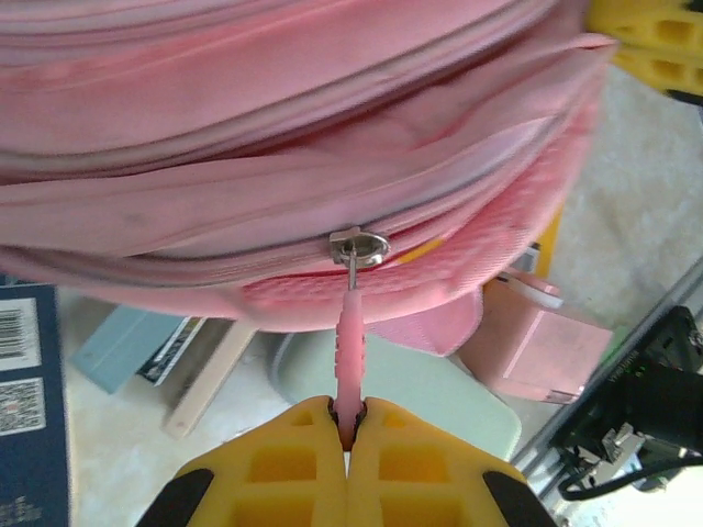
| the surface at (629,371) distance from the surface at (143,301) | 0.418 metres |
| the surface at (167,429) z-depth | 0.207 metres |
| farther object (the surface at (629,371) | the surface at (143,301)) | the surface at (629,371) |
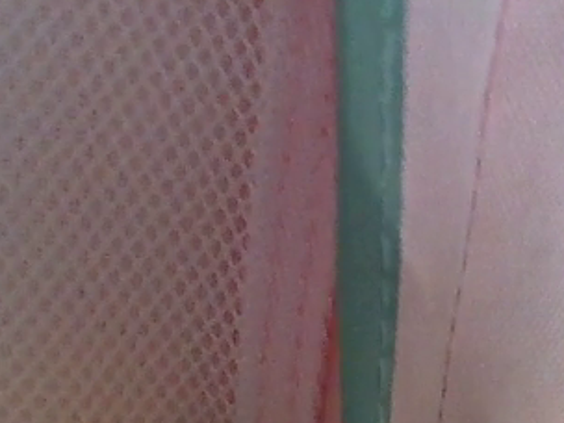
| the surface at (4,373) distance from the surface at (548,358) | 0.069 metres |
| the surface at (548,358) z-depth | 0.098 metres |
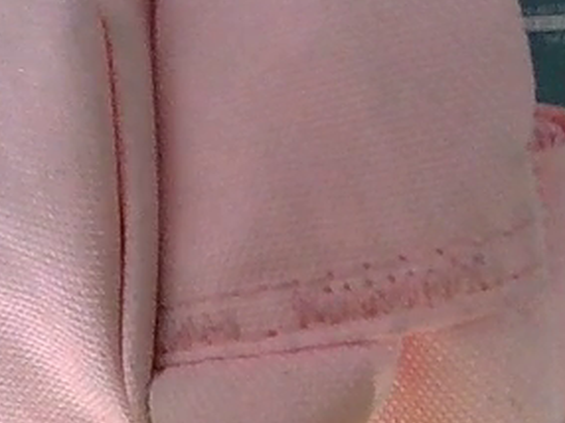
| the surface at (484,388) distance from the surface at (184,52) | 0.052 metres |
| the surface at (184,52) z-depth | 0.092 metres |
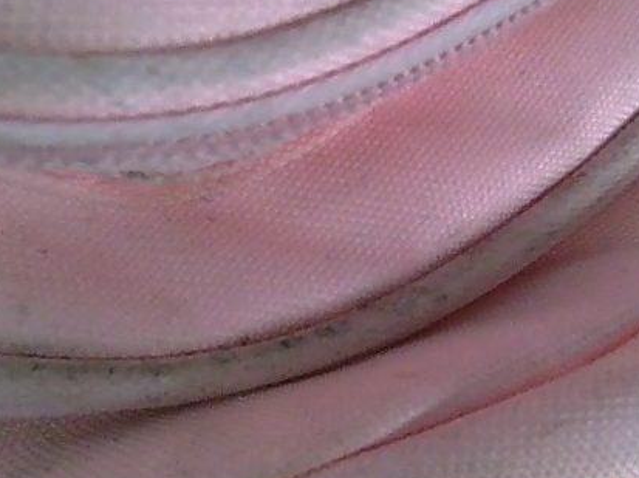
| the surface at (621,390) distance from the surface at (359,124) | 0.043 metres |
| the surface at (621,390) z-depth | 0.062 metres |
